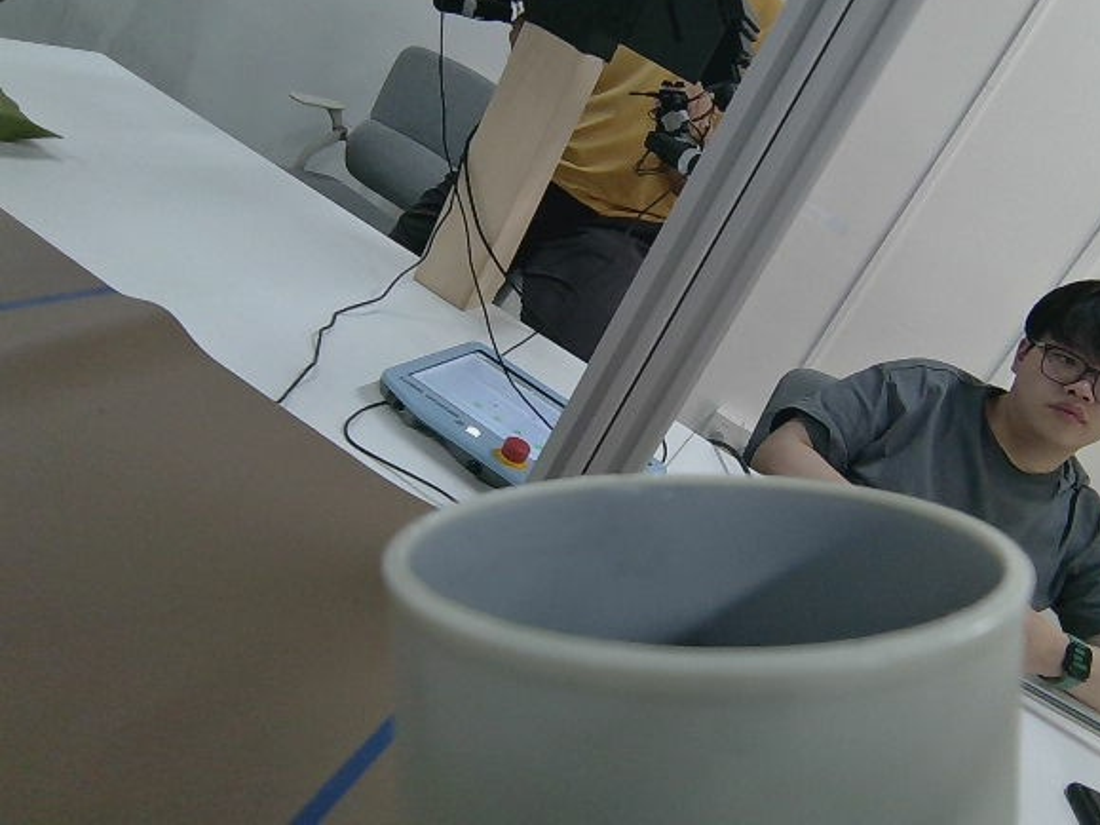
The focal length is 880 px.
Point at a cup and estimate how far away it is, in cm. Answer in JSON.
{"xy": [694, 633], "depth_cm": 15.2}
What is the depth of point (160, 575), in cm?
46.7
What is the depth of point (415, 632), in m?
0.10
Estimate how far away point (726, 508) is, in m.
0.15
